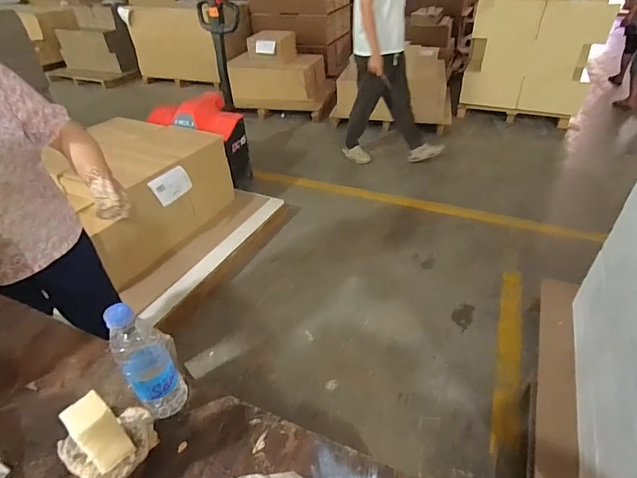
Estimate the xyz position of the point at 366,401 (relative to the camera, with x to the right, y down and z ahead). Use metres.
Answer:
(0.189, 0.620, 1.423)

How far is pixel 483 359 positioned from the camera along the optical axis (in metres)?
1.47

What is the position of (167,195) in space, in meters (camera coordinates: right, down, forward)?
(-0.691, -0.200, 1.806)

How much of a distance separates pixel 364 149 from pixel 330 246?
1097 mm

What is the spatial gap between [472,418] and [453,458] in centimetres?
14.7

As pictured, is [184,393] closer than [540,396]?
Yes

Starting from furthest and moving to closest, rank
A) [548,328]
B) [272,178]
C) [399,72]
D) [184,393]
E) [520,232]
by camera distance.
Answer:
[272,178], [399,72], [520,232], [548,328], [184,393]

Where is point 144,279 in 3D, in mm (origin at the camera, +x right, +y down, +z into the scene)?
(-825, 196, 1882)

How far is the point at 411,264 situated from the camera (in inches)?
76.18

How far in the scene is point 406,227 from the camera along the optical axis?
7.410ft

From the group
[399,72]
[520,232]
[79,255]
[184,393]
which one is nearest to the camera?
[184,393]

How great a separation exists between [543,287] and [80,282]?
183.5 centimetres

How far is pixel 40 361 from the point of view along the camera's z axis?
0.70 m

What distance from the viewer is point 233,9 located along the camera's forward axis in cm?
223.2

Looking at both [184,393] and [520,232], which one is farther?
[520,232]

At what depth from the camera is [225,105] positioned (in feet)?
8.28

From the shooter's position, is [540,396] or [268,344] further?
[268,344]

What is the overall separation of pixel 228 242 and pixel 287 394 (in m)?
0.90

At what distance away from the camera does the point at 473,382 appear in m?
1.40

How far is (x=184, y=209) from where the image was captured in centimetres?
195.3

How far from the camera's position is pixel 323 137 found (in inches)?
111.80

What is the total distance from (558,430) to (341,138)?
7.340ft

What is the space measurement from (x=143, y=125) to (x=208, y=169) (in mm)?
412
